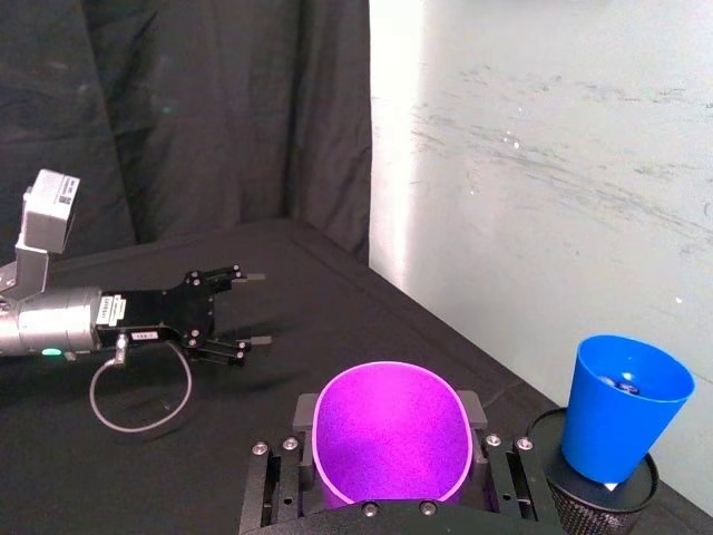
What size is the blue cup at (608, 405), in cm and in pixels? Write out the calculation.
Physical size: about 9.5 cm
Edge pixels: (567, 461), (652, 346)
Size in the image = sqrt((652 - 567)^2 + (461 - 346)^2) = 143 px
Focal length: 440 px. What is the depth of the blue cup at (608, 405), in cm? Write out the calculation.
Depth = focal length * physical size / size in the image = 440 * 9.5 / 143 = 29.2 cm
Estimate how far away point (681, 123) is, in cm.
54.4
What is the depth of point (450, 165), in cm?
91.9
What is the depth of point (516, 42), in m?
0.72
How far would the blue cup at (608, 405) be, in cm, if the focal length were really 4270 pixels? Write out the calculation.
Depth = focal length * physical size / size in the image = 4270 * 9.5 / 143 = 283.7 cm
